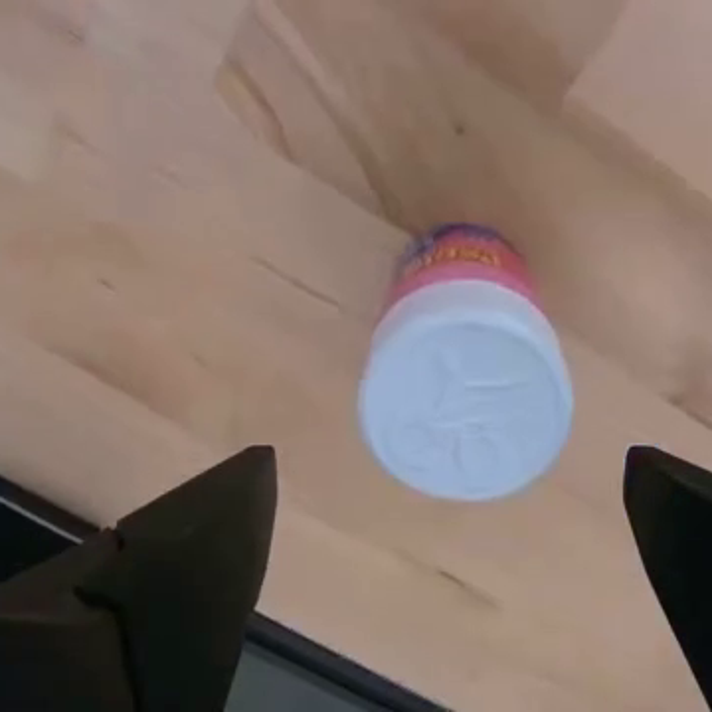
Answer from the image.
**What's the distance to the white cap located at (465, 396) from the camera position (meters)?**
The white cap located at (465, 396) sits about 0.11 meters away.

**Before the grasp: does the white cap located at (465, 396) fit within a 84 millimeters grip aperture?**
yes

